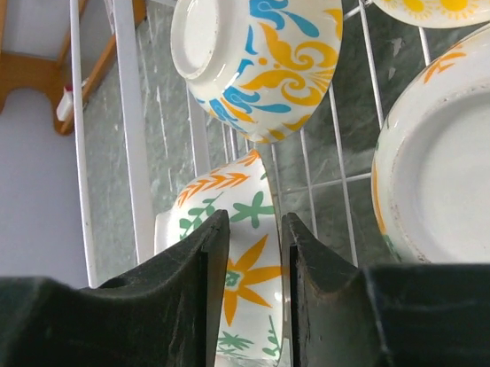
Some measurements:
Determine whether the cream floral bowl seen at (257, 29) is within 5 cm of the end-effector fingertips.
no

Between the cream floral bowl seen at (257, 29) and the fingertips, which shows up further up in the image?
the cream floral bowl seen at (257, 29)

